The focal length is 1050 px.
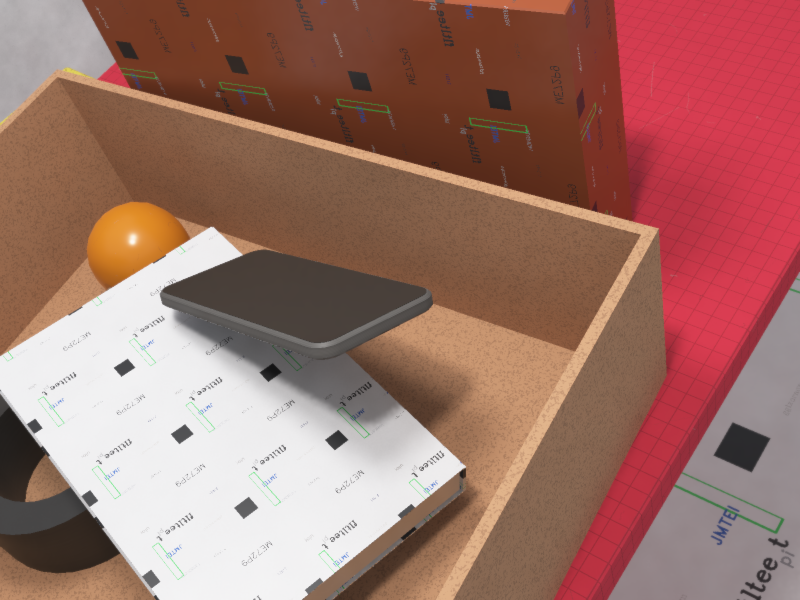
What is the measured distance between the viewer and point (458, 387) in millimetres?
586

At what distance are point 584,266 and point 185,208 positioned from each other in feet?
1.009

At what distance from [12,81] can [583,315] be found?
772mm

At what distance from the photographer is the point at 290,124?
0.599m

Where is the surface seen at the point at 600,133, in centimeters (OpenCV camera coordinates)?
(10.2, -8.5, 53.5)

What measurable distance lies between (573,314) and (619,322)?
9.1 centimetres

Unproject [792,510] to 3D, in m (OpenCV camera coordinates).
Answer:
(0.479, 0.257, 1.279)

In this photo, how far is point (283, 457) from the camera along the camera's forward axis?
0.515m

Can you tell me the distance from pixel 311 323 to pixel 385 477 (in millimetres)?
87

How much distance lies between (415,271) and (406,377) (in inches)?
2.44

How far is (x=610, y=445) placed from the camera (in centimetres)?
50.9

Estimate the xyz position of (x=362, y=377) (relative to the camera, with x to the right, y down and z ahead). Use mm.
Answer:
(-19, 40, 543)

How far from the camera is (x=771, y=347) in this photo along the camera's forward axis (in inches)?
56.08

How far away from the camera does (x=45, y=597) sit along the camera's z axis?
56.4cm

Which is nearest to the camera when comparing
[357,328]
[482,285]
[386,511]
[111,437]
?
[357,328]

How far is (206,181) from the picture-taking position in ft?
2.165

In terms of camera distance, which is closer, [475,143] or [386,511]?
[386,511]

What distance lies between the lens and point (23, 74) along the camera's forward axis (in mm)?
1097

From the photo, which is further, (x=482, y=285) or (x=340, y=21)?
(x=482, y=285)

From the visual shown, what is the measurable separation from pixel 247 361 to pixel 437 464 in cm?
11.8

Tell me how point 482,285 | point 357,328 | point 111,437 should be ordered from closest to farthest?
point 357,328
point 111,437
point 482,285

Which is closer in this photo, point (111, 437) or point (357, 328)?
point (357, 328)

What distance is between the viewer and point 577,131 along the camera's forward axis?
0.505 m
